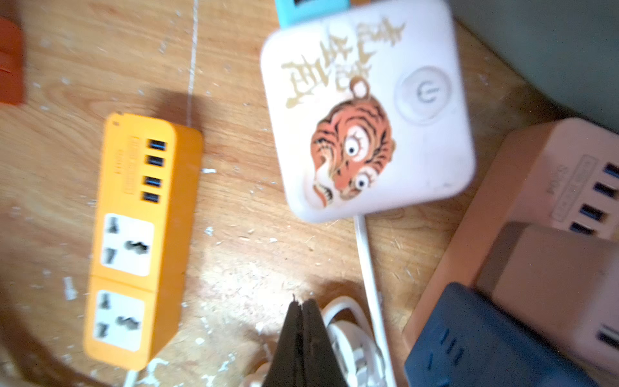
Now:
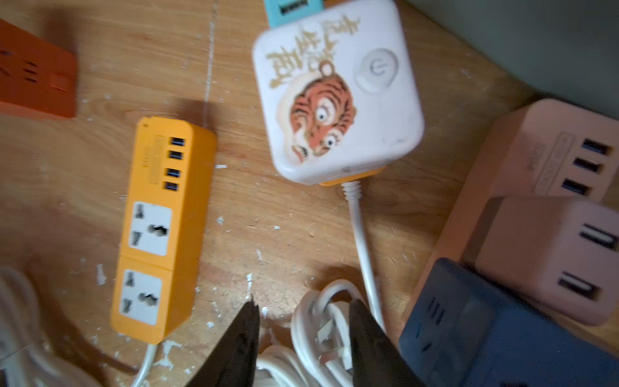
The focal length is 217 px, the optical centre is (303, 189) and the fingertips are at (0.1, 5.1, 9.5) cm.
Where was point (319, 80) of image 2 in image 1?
[350, 102]
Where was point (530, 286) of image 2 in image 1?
[563, 336]
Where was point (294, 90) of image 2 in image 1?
[316, 113]
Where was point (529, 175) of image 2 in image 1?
[548, 199]
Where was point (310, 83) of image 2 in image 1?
[338, 106]
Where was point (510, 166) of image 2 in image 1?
[530, 188]
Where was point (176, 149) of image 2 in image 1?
[156, 153]
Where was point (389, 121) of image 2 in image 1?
[435, 160]
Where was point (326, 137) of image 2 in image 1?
[356, 177]
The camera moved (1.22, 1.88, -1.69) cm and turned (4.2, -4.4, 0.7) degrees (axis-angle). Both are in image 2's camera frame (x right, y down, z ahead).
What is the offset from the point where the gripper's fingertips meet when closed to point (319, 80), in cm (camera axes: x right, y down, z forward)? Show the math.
Same point in image 1: (350, 102)
Lens distortion: small
Corrected for the turn = (350, 102) rotated by (-4.2, 4.4, -0.7) degrees = (365, 118)
Parallax in x = 365 - 319 = 46 px
Pixels from centre = 365 - 303 = 62 px
Depth = (focal length * move right - pixels from centre * move ahead) / parallax = (217 * 1.22 - 62 * (-1.69)) / 46 = (264.74 - (-104.78)) / 46 = 369.52 / 46 = 8.0 cm
Right of the camera ≈ 0.6 cm
Down from the camera ≈ -3.8 cm
Offset = (right, down, depth) - fingertips = (0.6, -3.8, 8.0) - (0.1, 5.1, 9.5) = (0.5, -8.9, -1.5) cm
Would closing now pinch that exact spot? no
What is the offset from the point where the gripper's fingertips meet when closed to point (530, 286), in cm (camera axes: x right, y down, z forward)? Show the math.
Same point in image 1: (563, 336)
Lens distortion: small
Corrected for the turn = (563, 336) rotated by (-4.2, 4.4, -0.7) degrees = (628, 375)
Parallax in x = 628 - 530 = 98 px
Pixels from centre = 628 - 303 = 325 px
Depth = (focal length * move right - pixels from centre * move ahead) / parallax = (217 * 1.22 - 325 * (-1.69)) / 98 = (264.74 - (-549.25)) / 98 = 813.99 / 98 = 8.3 cm
Right of the camera ≈ 8.7 cm
Down from the camera ≈ 3.5 cm
Offset = (right, down, depth) - fingertips = (8.7, 3.5, 8.3) - (0.1, 5.1, 9.5) = (8.6, -1.6, -1.2) cm
Would closing now pinch that exact spot? no
